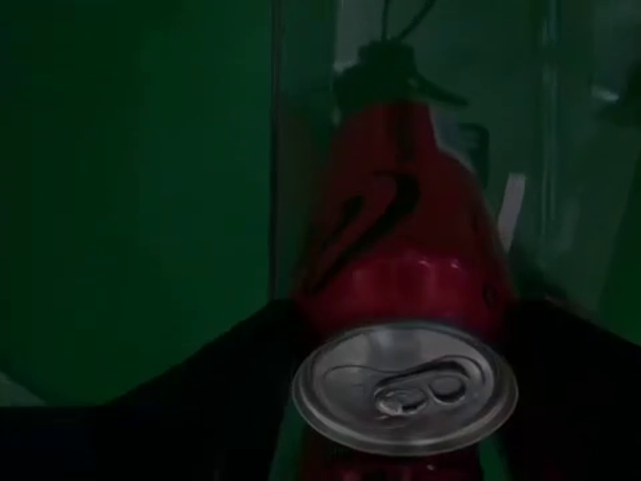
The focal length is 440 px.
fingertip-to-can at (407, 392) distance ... 0.018 m
